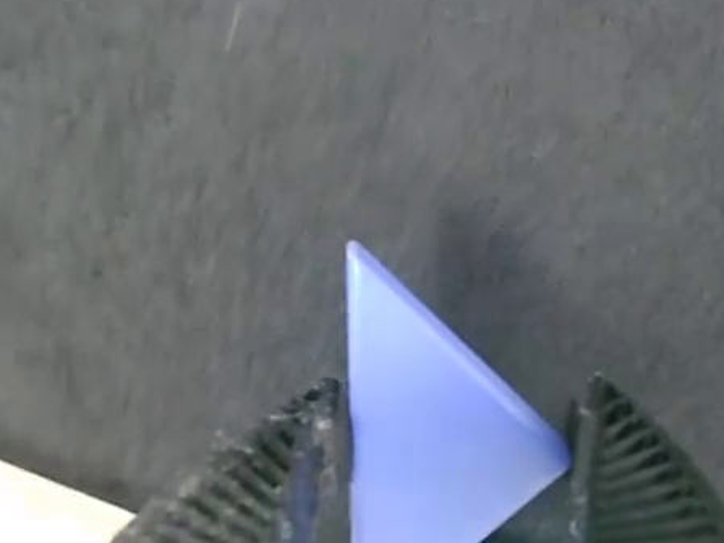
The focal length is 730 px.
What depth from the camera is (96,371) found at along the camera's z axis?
0.14m

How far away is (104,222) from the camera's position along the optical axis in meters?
0.13

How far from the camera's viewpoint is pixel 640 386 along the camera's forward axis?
0.454 feet

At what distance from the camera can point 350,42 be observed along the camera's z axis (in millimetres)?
124

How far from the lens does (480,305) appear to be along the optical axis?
13.5 cm

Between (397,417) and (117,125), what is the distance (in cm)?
6.8

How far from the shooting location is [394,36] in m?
0.12

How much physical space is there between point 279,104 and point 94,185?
0.04 metres

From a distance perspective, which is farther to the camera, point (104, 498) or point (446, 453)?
point (104, 498)

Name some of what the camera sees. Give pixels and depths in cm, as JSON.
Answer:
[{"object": "purple triangle", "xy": [421, 444], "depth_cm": 11.7}]

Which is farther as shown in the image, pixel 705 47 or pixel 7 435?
pixel 7 435

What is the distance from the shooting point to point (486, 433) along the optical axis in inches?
4.49

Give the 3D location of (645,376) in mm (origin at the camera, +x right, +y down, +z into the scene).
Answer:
(54, 20, 138)

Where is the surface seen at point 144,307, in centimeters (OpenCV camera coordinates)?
(-3.9, 0.7, 13.6)

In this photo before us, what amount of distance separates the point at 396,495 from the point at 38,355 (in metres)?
0.07

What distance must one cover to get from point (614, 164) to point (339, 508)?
8.4 cm

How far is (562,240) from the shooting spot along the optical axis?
0.431 feet
